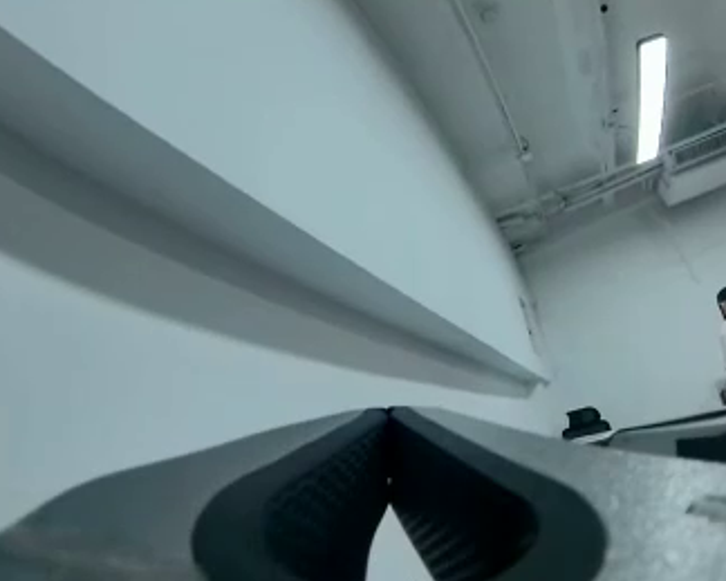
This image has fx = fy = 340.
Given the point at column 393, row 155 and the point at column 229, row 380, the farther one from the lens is the point at column 393, row 155.
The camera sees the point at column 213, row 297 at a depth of 55.2 centimeters.
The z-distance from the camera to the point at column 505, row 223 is 315.9 centimeters.
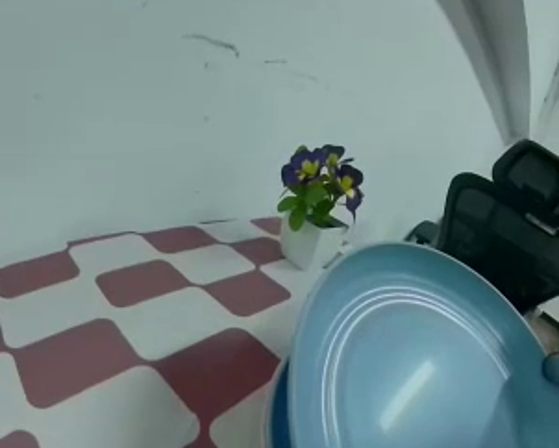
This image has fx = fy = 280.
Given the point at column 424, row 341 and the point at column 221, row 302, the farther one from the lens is the point at column 221, row 302.
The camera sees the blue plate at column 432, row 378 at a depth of 14.3 centimeters.
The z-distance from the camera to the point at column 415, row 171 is 94.2 centimeters.
